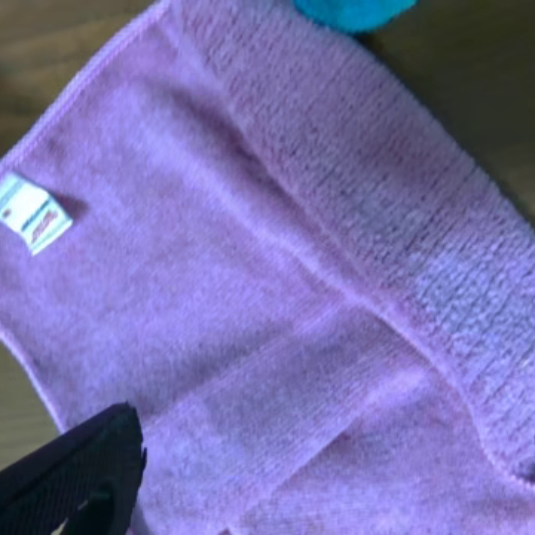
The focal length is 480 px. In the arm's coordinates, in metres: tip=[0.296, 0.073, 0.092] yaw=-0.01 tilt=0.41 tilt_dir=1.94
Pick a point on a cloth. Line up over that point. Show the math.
Cloth: at (299, 289)
Where the gripper would land: (372, 344)
Gap right in the picture ≈ -0.030 m
Gap up in the picture ≈ 0.021 m
Picture right, in the arm's axes = (cos(yaw), sin(yaw)) = (cos(-0.01), sin(-0.01)) = (1.000, -0.010)
Picture up, in the arm's axes = (-sin(yaw), cos(yaw)) = (0.010, 1.000)
Move = gap right × picture right + gap up × picture up = -0.030 × (1.000, -0.010) + 0.021 × (0.010, 1.000) = (-0.030, 0.021) m
Goal = tip + move = (0.296, 0.073) + (-0.030, 0.021) = (0.266, 0.094) m
Length of the move = √((-0.030)² + 0.021²) = 0.037 m
Already lined up (within 0.02 m)? 0.037 ≥ 0.02, so no
